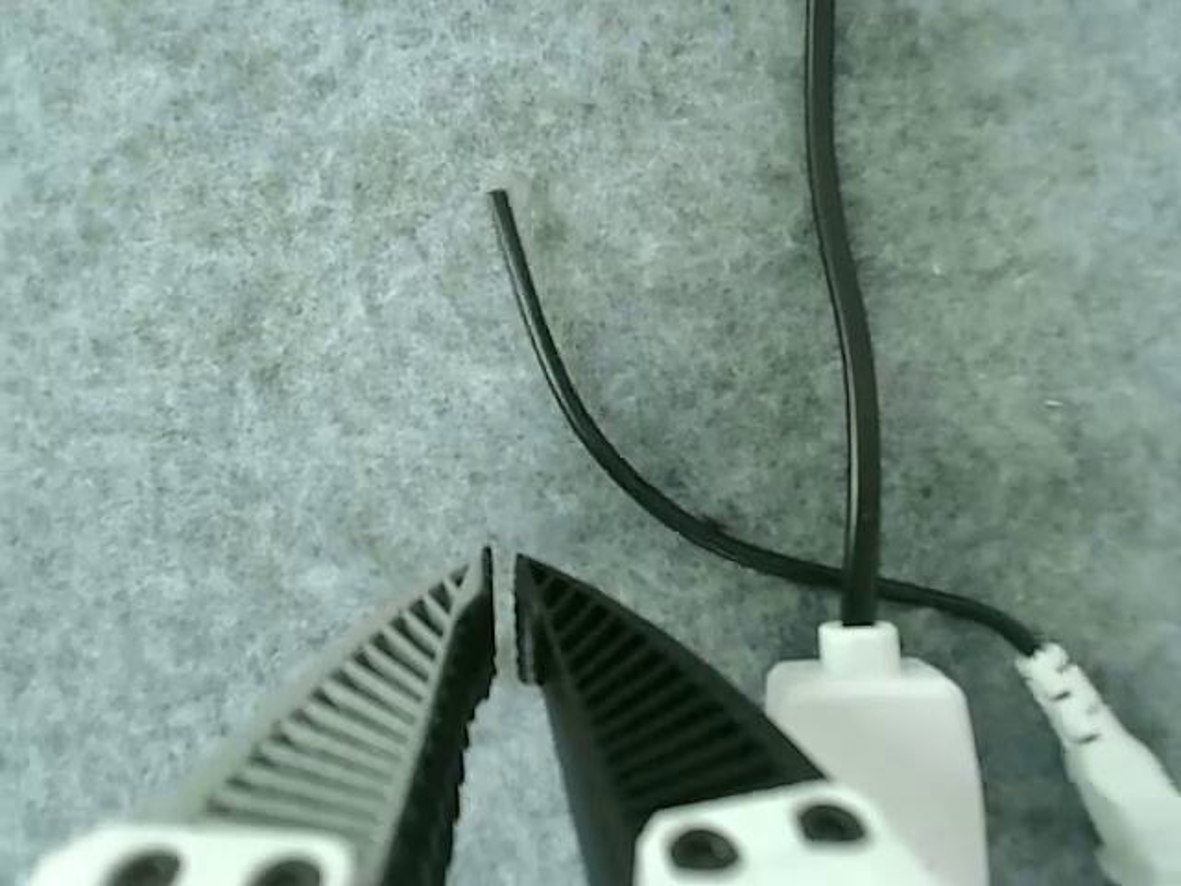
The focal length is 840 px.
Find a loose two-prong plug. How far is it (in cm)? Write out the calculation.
Location: (1119, 785)
Endpoints: (1073, 782), (1148, 751)
Size in pixels = sqrt((1148 - 1073)**2 + (782 - 751)**2) = 81 px
Physical size ~ 1.2 cm
Depth = focal length * physical size / size in pixels = 840 * 1.2 / 81 = 12.4 cm
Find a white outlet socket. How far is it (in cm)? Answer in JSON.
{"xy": [877, 730], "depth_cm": 11.6}
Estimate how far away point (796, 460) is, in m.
0.137
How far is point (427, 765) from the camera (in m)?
0.085
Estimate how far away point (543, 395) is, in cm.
14.1
